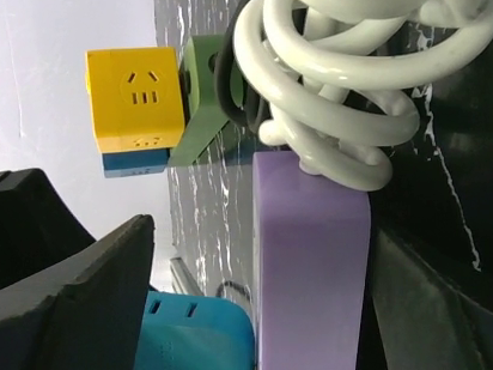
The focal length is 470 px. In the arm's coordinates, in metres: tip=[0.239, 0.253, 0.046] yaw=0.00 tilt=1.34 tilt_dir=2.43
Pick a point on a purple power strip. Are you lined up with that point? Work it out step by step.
Purple power strip: at (311, 220)
Going straight down, the gripper lands at: (258, 227)
Error right in the picture ≈ 0.025 m
Error up in the picture ≈ 0.008 m
Picture right, in the arm's axes = (cos(yaw), sin(yaw)) = (cos(0.00), sin(0.00)) = (1.000, 0.000)
Picture up, in the arm's axes = (-sin(yaw), cos(yaw)) = (0.000, 1.000)
Move = error right * picture right + error up * picture up = 0.025 * (1.000, 0.000) + 0.008 * (0.000, 1.000) = (0.025, 0.008) m
Target = tip + move = (0.239, 0.253) + (0.025, 0.008) = (0.264, 0.261) m
Length of the move = sqrt(0.025^2 + 0.008^2) = 0.026 m
Lined up (within 0.02 m)? 0.026 >= 0.02, so no
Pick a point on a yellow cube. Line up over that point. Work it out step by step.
Yellow cube: at (133, 84)
Going straight down, the gripper lands at: (258, 227)
Error right in the picture ≈ -0.186 m
Error up in the picture ≈ 0.044 m
Picture right, in the arm's axes = (cos(yaw), sin(yaw)) = (cos(0.00), sin(0.00)) = (1.000, 0.000)
Picture up, in the arm's axes = (-sin(yaw), cos(yaw)) = (0.000, 1.000)
Move = error right * picture right + error up * picture up = -0.186 * (1.000, 0.000) + 0.044 * (0.000, 1.000) = (-0.186, 0.044) m
Target = tip + move = (0.239, 0.253) + (-0.186, 0.044) = (0.053, 0.297) m
Length of the move = sqrt((-0.186)^2 + 0.044^2) = 0.191 m
Lined up before moving (within 0.02 m)? 0.191 >= 0.02, so no
